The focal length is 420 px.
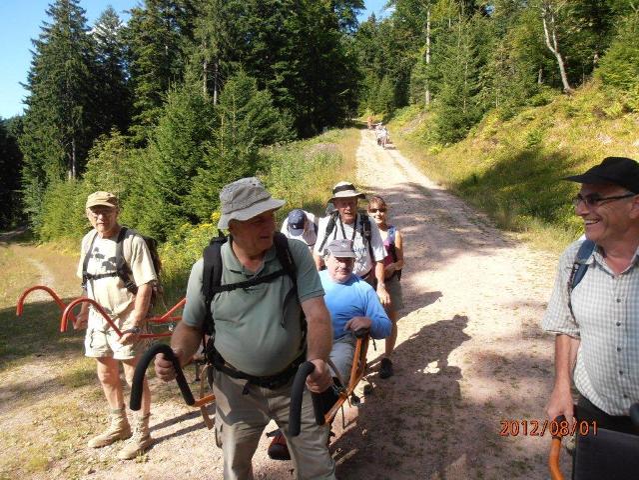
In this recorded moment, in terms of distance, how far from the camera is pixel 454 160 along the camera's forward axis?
22094mm

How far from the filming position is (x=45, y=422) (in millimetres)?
4398

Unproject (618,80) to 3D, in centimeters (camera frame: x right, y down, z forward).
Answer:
(1228, -654, 1708)

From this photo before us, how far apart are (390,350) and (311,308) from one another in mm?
3007

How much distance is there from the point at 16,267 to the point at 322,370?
1181 inches

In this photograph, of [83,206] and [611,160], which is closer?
[611,160]

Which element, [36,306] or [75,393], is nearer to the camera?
[75,393]

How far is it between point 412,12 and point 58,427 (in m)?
60.6

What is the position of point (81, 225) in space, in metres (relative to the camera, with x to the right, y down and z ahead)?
(-17.32, -1.05, 30.25)

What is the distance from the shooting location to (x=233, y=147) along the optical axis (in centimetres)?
1595

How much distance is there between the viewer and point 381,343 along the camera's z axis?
18.9 feet

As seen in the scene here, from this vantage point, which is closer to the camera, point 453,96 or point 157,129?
point 157,129

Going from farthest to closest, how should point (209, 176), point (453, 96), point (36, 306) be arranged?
1. point (453, 96)
2. point (209, 176)
3. point (36, 306)

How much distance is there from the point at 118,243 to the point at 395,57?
65214 mm

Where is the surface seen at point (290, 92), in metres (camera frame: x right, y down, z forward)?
(-2.87, -14.36, 40.53)

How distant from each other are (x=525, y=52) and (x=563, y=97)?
521 cm

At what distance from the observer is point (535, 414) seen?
3.93 m

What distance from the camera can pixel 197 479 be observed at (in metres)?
3.39

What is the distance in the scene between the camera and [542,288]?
7082 mm

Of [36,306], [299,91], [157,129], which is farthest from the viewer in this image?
[299,91]

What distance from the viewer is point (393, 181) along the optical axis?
17.7 m

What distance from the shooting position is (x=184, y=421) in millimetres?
4230

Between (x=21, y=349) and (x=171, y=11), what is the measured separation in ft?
132
